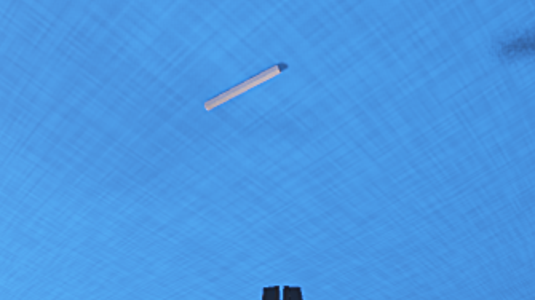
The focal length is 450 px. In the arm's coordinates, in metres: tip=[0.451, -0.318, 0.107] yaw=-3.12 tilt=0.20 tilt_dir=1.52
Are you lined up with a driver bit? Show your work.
Driver bit: at (243, 86)
Spot straight below the gripper: (268, 77)
Offset right in the image ≈ -0.011 m
Offset up in the image ≈ -0.003 m
Image right, in the arm's axes = (cos(yaw), sin(yaw)) = (cos(-3.12), sin(-3.12)) = (-1.000, -0.022)
Image up, in the arm's axes = (-sin(yaw), cos(yaw)) = (0.022, -1.000)
Move = offset right × image right + offset up × image up = -0.011 × (-1.000, -0.022) + (-0.003) × (0.022, -1.000) = (0.011, 0.003) m
New position = tip + move = (0.451, -0.318) + (0.011, 0.003) = (0.462, -0.315) m
Distance to move = √(0.011² + 0.003²) = 0.011 m
Lined up (within 0.02 m)? 0.011 < 0.02, so yes
